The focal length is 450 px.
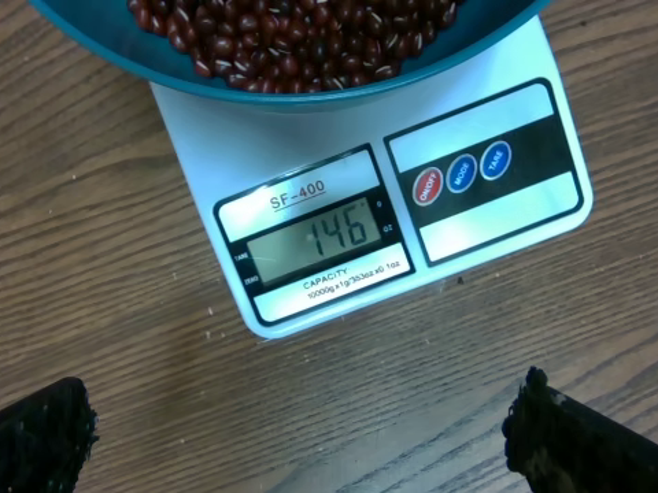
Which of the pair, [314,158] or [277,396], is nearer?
[314,158]

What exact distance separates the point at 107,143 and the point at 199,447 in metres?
0.146

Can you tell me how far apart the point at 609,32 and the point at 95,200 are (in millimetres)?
241

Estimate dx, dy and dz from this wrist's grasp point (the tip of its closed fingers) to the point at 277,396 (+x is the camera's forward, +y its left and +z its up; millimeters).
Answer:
(106, 18, -34)

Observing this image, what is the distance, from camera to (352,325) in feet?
0.659

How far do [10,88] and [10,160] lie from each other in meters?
0.033

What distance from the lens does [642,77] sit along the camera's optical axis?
0.651 feet

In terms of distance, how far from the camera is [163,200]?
0.199 meters

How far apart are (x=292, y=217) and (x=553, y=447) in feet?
0.397

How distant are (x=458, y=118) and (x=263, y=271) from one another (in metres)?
0.099

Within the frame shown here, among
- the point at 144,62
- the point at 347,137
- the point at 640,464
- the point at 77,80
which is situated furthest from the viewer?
the point at 77,80

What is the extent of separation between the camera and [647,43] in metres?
0.198

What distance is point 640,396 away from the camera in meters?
0.202

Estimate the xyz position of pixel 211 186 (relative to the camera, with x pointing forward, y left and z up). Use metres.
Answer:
(0.178, 0.047, 0.024)

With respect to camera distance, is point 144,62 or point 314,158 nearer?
point 144,62

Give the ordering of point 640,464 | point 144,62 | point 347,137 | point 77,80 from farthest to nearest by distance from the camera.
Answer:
point 77,80 > point 347,137 > point 144,62 > point 640,464

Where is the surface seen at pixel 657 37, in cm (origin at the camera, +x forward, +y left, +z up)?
(19.8, -14.3, 9.1)

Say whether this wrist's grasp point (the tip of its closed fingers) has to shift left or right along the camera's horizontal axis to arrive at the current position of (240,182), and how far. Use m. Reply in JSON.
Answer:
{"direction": "left", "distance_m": 0.031}

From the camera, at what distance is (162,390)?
0.201m

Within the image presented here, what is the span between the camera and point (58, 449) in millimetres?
82

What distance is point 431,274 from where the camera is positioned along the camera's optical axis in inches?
7.32

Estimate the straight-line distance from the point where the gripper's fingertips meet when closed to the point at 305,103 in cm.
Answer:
6.5

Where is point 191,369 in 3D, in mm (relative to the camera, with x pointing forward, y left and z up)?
(201, 63, -56)

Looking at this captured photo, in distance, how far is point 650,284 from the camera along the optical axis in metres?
0.201

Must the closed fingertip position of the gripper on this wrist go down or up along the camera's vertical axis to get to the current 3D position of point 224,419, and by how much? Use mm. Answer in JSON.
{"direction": "down", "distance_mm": 45}

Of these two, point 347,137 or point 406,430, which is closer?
point 347,137

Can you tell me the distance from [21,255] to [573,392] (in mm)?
259
